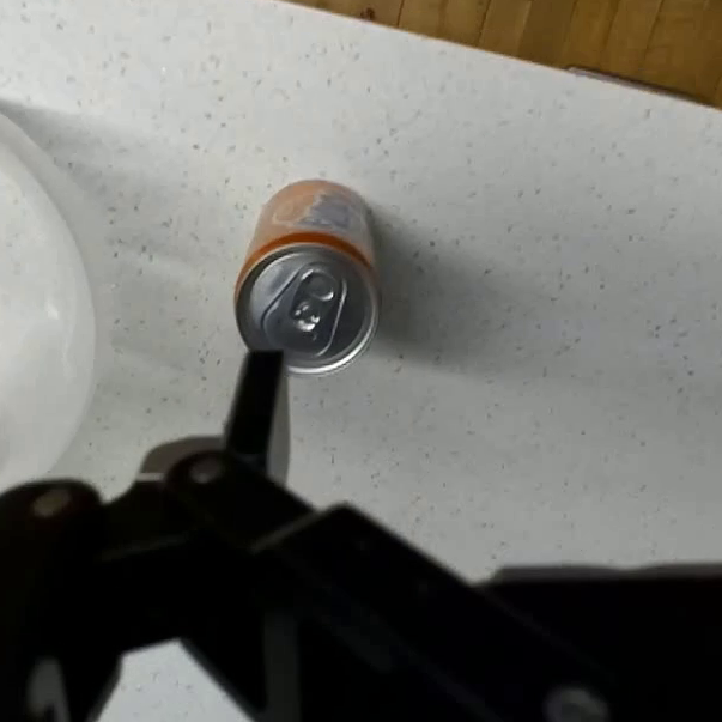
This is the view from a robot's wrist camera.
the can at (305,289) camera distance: 0.321 meters
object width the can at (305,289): 0.050 meters
